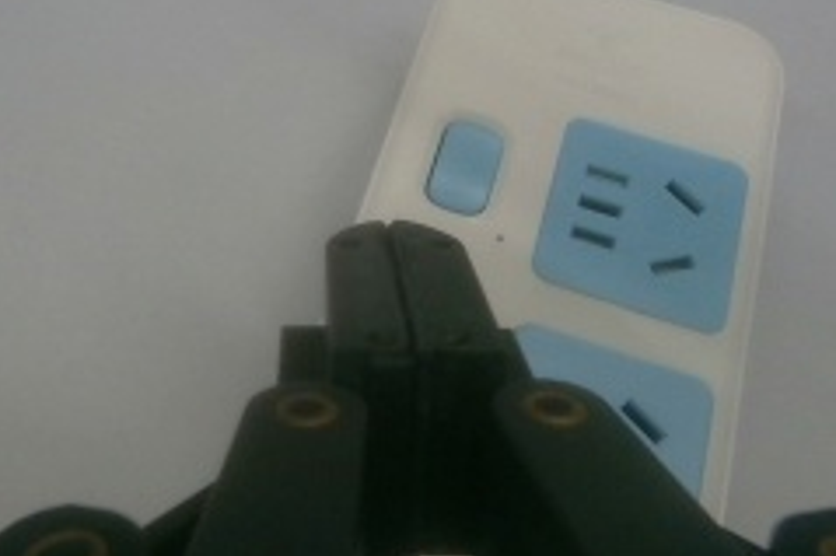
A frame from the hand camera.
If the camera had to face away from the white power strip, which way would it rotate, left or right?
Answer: Left
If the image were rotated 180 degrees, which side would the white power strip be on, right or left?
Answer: Left
